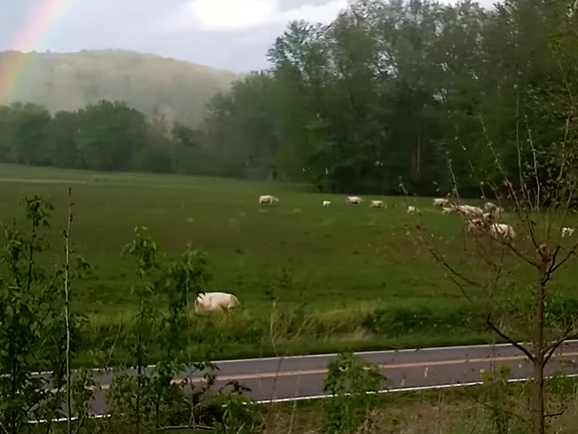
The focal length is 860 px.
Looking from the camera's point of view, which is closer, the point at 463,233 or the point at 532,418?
the point at 532,418

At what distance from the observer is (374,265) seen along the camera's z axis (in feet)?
89.7

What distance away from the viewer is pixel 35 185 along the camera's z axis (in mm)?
30641

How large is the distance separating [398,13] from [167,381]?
72973mm

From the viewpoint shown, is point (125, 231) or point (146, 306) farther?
point (125, 231)

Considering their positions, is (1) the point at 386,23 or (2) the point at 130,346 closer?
(2) the point at 130,346

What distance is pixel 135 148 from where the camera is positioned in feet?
210

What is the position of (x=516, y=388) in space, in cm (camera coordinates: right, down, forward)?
(218, 164, 813)

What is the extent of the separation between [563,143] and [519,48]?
156 ft

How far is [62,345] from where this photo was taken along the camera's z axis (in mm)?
4861

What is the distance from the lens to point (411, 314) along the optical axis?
18516 millimetres

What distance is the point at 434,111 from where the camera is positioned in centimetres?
6511

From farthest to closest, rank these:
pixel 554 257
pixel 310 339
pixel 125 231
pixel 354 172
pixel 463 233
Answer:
pixel 354 172
pixel 125 231
pixel 310 339
pixel 463 233
pixel 554 257

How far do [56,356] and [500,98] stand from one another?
152 ft

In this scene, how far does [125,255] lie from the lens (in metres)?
5.59

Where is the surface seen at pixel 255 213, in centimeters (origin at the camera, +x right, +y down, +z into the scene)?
(-170, -20, 4364)

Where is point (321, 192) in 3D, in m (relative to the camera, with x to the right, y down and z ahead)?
(2.23, -1.69, 59.21)

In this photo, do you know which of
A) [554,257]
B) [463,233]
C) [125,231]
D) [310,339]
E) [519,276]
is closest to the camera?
[554,257]

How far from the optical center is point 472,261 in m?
5.91

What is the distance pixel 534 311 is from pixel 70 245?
2.88 m

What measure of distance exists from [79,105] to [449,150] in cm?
3765

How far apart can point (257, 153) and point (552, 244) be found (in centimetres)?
5658

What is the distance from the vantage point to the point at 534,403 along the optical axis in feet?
16.2
